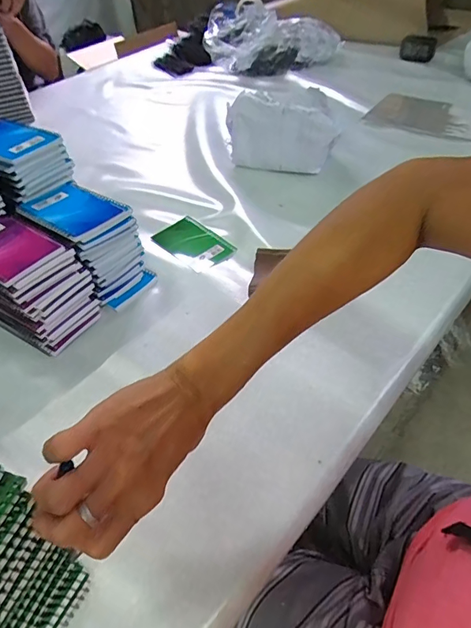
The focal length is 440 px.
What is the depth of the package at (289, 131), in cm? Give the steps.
Edges: (227, 129), (338, 129)
True span ≈ 20.1 cm
Apparent span = 338 - 227 = 111 px
Depth = focal length × true span / apparent span = 440 × 20.1 / 111 = 79.7 cm
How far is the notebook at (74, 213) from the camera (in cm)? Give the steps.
Edges: (17, 208), (132, 213)
True span ≈ 15.3 cm
Apparent span = √((132 - 17)² + (213 - 208)²) = 115 px
Depth = focal length × true span / apparent span = 440 × 15.3 / 115 = 58.5 cm
